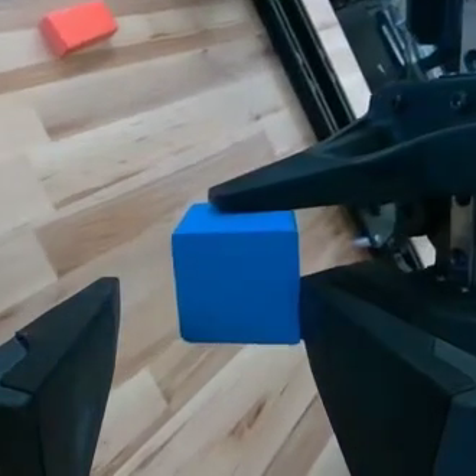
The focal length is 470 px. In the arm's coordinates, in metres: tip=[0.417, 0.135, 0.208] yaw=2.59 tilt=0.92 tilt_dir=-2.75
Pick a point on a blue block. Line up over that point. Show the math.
Blue block: at (235, 250)
Spot straight below the gripper: (198, 306)
Gap right in the picture ≈ 0.004 m
Gap up in the picture ≈ 0.013 m
Picture right, in the arm's axes = (cos(yaw), sin(yaw)) = (cos(2.59), sin(2.59)) = (-0.852, 0.524)
Picture up, in the arm's axes = (-sin(yaw), cos(yaw)) = (-0.524, -0.852)
Move = gap right × picture right + gap up × picture up = 0.004 × (-0.852, 0.524) + 0.013 × (-0.524, -0.852) = (-0.010, -0.009) m
Target = tip + move = (0.417, 0.135) + (-0.010, -0.009) = (0.407, 0.126) m
Distance to move = √((-0.010)² + (-0.009)²) = 0.013 m
Lined up before the move (within 0.02 m)? 0.013 < 0.02, so yes
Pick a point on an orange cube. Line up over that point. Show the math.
Orange cube: at (75, 26)
Spot straight below the gripper: (198, 306)
Gap right in the picture ≈ 0.038 m (as if seen from straight overhead; perspective puts the point's pixel left of the landing spot)
Gap up in the picture ≈ 0.249 m
Picture right, in the arm's axes = (cos(yaw), sin(yaw)) = (cos(2.59), sin(2.59)) = (-0.852, 0.524)
Picture up, in the arm's axes = (-sin(yaw), cos(yaw)) = (-0.524, -0.852)
Move = gap right × picture right + gap up × picture up = 0.038 × (-0.852, 0.524) + 0.249 × (-0.524, -0.852) = (-0.163, -0.192) m
Target = tip + move = (0.417, 0.135) + (-0.163, -0.192) = (0.254, -0.057) m
Distance to move = √((-0.163)² + (-0.192)²) = 0.252 m
Lined up before the move (within 0.02 m)? 0.252 ≥ 0.02, so no
